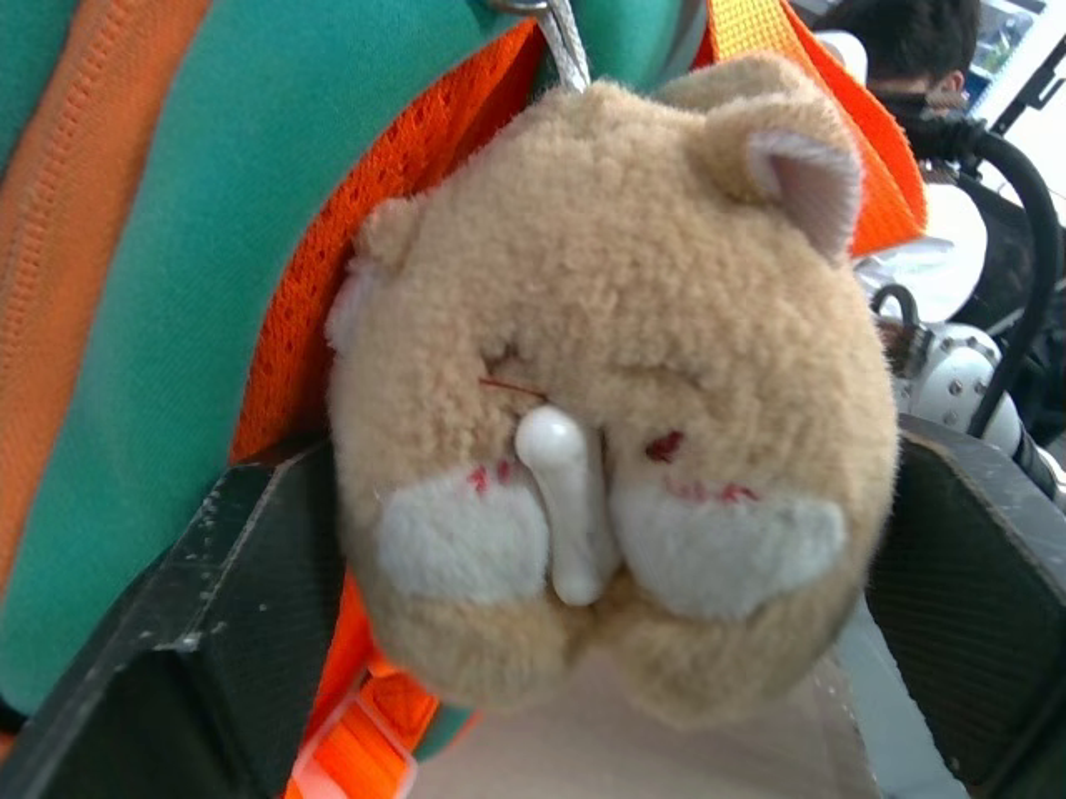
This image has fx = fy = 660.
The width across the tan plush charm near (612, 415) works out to 61 mm.
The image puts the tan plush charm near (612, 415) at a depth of 68 mm.
